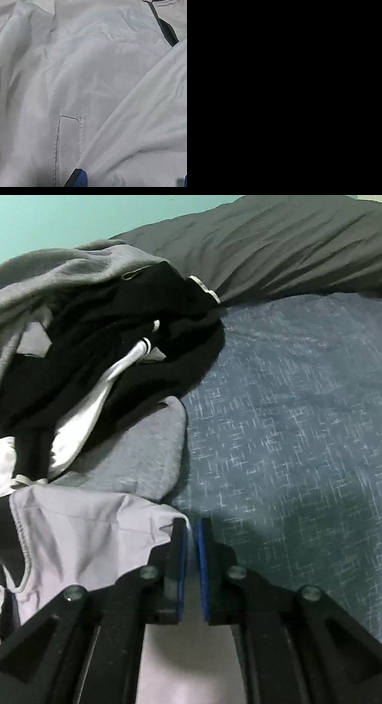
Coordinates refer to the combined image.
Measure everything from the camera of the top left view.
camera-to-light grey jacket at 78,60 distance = 16.8 centimeters
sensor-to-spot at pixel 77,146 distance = 12.8 centimeters
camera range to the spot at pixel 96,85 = 16.2 centimeters
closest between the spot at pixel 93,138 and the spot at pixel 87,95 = The spot at pixel 93,138
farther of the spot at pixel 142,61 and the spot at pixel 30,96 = The spot at pixel 142,61
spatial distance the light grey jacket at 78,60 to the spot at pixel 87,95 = 3.8 centimeters
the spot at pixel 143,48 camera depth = 20.7 centimeters
